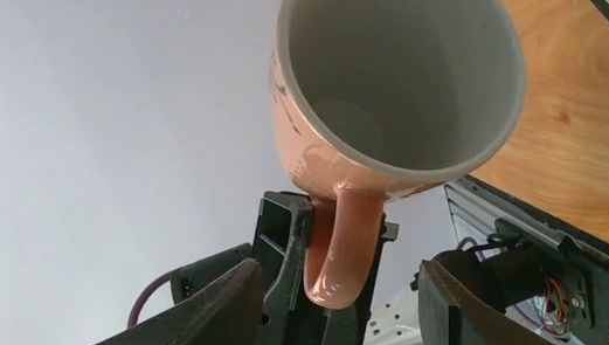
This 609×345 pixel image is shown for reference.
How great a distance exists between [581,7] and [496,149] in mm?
297

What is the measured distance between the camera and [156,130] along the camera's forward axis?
803 mm

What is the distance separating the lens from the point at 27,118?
785mm

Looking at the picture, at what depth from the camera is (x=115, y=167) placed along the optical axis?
2.656 ft

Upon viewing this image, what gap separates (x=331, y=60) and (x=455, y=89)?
0.048 meters

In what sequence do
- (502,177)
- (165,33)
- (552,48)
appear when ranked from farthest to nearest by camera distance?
(165,33) > (502,177) > (552,48)

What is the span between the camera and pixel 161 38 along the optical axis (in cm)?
77.7

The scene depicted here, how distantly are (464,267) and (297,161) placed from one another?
0.428 metres

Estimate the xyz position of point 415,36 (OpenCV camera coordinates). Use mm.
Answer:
(41, -50, 185)

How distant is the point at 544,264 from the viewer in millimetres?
551

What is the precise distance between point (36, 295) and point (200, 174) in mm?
327

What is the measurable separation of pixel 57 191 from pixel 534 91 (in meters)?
0.695

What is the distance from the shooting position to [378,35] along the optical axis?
189 millimetres

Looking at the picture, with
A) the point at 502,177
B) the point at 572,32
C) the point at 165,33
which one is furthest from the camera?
the point at 165,33

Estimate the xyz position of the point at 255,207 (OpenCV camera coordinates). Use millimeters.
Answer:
(-78, 59, 839)

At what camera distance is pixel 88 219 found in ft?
2.699

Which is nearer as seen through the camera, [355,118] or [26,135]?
[355,118]

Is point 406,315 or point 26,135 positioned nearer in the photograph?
point 406,315

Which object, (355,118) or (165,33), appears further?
(165,33)

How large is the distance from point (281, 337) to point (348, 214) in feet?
0.400

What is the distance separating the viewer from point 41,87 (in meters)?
0.778

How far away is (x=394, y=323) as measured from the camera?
1.819ft

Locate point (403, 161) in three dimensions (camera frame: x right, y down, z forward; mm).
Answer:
(40, -4, 196)
